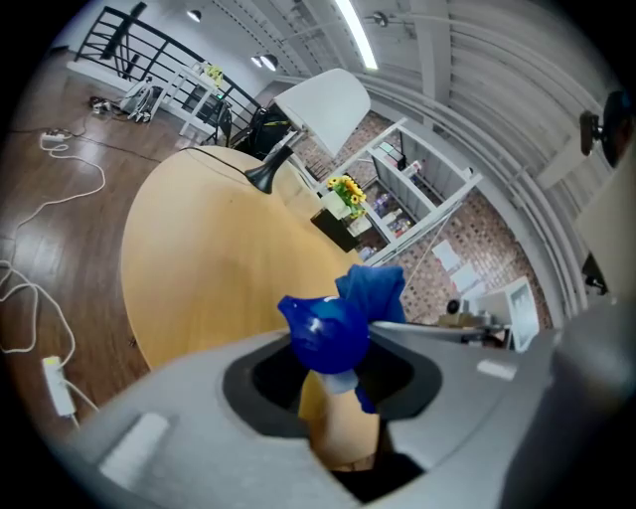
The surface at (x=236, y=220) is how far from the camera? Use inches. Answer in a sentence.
The camera is separated from the surface at (x=236, y=220) by 9 inches.

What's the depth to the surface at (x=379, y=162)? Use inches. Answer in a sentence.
The z-distance from the camera to the surface at (x=379, y=162) is 53 inches.

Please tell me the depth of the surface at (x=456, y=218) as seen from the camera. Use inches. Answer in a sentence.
Looking through the camera, the surface at (x=456, y=218) is about 54 inches away.

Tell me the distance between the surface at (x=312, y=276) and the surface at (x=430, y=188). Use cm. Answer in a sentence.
A straight line from the surface at (x=312, y=276) to the surface at (x=430, y=188) would be 193 centimeters long.

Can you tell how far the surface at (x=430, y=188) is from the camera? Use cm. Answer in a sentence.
Relative to the camera, the surface at (x=430, y=188) sits at a depth of 149 centimeters.

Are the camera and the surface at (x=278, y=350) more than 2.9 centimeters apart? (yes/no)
Yes.

